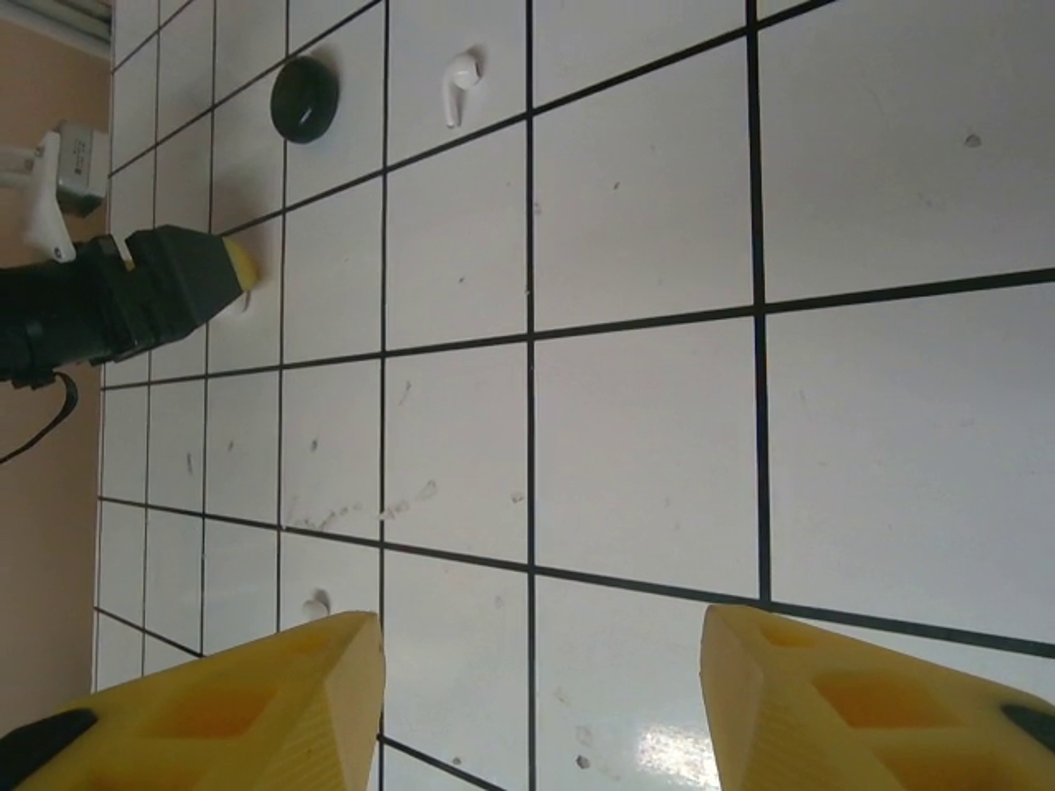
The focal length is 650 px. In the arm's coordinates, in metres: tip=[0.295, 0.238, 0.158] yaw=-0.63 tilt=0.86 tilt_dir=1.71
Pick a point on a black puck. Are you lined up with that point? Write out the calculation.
Black puck: pixel (305, 91)
Spot straight below the gripper: (831, 545)
Gap right in the image ≈ -0.262 m
Gap up in the image ≈ 0.248 m
Image right, in the arm's axes = (cos(yaw), sin(yaw)) = (cos(-0.63), sin(-0.63)) = (0.808, -0.589)
Image up, in the arm's axes = (-sin(yaw), cos(yaw)) = (0.589, 0.808)
Move = gap right × image right + gap up × image up = -0.262 × (0.808, -0.589) + 0.248 × (0.589, 0.808) = (-0.066, 0.355) m
New position = tip + move = (0.295, 0.238) + (-0.066, 0.355) = (0.229, 0.593) m
Length of the move = √((-0.066)² + 0.355²) = 0.361 m
Lined up (within 0.02 m)? 0.361 ≥ 0.02, so no
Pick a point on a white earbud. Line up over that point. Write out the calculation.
White earbud: pixel (464, 70)
Spot straight below the gripper: (831, 545)
Gap right in the image ≈ -0.147 m
Gap up in the image ≈ 0.217 m
Image right, in the arm's axes = (cos(yaw), sin(yaw)) = (cos(-0.63), sin(-0.63)) = (0.808, -0.589)
Image up, in the arm's axes = (-sin(yaw), cos(yaw)) = (0.589, 0.808)
Move = gap right × image right + gap up × image up = -0.147 × (0.808, -0.589) + 0.217 × (0.589, 0.808) = (0.009, 0.262) m
New position = tip + move = (0.295, 0.238) + (0.009, 0.262) = (0.304, 0.500) m
Length of the move = √(0.009² + 0.262²) = 0.262 m
Lined up before the move (within 0.02 m)? 0.262 ≥ 0.02, so no
